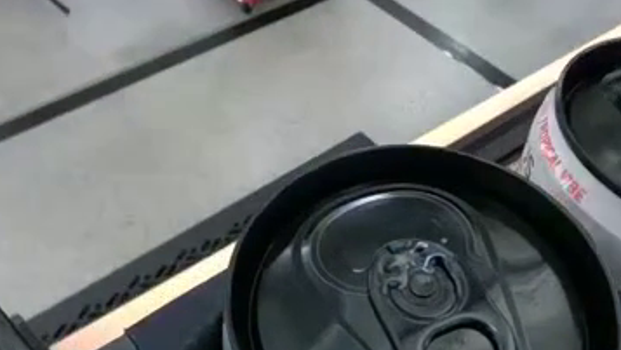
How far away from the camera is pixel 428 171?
0.10 meters

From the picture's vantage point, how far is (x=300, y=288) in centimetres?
8.4

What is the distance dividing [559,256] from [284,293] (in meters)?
0.04

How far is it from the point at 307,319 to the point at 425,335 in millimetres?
17

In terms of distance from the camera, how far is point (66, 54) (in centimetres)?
183.0

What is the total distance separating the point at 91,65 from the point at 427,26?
3.536ft

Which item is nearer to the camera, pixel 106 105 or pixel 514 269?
pixel 514 269

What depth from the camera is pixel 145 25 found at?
6.324 feet

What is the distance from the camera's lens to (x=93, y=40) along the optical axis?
6.154ft

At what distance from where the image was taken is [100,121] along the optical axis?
1.62m

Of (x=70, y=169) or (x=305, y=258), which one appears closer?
(x=305, y=258)

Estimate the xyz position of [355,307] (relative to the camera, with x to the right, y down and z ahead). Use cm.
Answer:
(0.7, 1.9, 8.1)

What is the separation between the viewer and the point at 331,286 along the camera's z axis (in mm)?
83

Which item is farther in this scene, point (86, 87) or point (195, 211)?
point (86, 87)

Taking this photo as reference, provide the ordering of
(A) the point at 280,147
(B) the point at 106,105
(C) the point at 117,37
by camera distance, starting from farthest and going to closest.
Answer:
(C) the point at 117,37
(B) the point at 106,105
(A) the point at 280,147

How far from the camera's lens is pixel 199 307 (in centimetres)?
8.5

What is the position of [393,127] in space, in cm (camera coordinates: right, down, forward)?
(23.4, -12.9, 156.1)

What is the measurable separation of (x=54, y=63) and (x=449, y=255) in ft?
6.34

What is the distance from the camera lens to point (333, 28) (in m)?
1.88

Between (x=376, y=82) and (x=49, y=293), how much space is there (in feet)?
3.38

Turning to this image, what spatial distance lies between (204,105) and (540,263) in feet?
5.30

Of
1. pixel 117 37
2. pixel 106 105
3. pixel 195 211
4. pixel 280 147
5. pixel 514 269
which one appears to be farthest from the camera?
pixel 117 37

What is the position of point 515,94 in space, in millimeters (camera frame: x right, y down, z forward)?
(125, -49, 336)
